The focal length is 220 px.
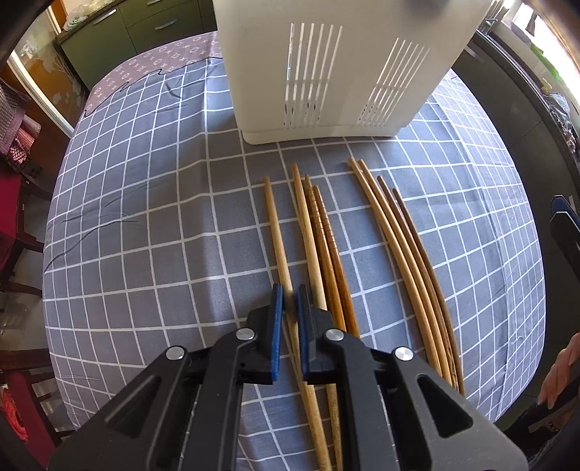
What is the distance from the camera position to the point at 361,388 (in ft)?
0.169

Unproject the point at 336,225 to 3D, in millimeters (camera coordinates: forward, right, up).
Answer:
(141, 31, 8)

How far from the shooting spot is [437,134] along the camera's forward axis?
171 millimetres

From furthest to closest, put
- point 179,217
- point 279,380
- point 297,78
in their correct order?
point 179,217 > point 279,380 > point 297,78

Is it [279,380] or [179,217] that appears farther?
[179,217]

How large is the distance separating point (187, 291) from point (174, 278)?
0.012m

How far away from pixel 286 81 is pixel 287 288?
116 mm

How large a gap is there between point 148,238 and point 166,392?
0.376 ft

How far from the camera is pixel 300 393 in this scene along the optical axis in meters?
0.113

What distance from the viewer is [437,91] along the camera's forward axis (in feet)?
0.640

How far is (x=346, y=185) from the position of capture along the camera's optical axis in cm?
14.8

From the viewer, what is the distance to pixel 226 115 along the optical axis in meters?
0.159

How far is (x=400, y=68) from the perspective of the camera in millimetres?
86

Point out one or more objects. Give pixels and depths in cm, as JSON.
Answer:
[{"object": "single pale chopstick", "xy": [277, 232], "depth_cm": 13.6}]

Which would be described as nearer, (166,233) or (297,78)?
(297,78)

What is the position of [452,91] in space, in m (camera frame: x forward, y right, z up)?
(0.203, 0.239, 0.211)

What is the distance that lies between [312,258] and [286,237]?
0.020 m

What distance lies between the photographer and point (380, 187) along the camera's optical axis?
150mm
